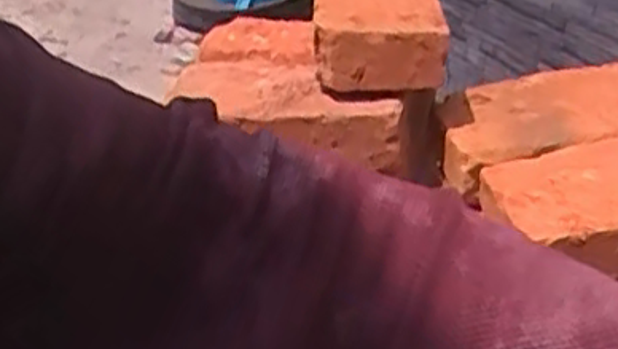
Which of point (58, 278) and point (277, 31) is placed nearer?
point (58, 278)

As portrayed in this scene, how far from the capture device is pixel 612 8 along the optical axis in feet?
3.548

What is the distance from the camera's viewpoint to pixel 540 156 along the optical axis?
668mm

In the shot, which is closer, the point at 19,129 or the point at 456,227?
the point at 19,129

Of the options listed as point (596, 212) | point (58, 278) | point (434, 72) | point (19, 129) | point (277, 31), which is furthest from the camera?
point (277, 31)

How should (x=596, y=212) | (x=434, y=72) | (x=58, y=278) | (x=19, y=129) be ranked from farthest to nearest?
(x=434, y=72), (x=596, y=212), (x=58, y=278), (x=19, y=129)

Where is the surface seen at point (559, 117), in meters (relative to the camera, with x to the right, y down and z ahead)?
(0.196, -0.045, 0.703)

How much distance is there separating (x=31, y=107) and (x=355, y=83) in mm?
447

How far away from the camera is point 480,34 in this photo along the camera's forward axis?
1.264 meters

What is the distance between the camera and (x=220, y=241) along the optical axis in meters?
0.303

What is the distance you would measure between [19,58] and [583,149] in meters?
0.498

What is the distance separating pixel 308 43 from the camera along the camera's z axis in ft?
2.561

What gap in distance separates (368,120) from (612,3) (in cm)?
52.5

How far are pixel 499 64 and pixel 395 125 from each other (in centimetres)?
66.4

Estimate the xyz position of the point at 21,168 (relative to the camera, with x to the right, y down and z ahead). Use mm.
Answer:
(-82, -2, 264)

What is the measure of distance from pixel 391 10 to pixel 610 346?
1.659 feet

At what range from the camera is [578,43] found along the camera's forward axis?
115.5 centimetres

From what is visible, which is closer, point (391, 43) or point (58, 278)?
point (58, 278)

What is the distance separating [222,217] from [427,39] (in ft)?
1.316

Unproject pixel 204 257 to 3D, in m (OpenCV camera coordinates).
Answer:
(-0.035, 0.027, 0.304)

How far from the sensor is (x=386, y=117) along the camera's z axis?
26.60 inches

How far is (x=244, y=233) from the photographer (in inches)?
12.01

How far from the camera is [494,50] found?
4.154ft
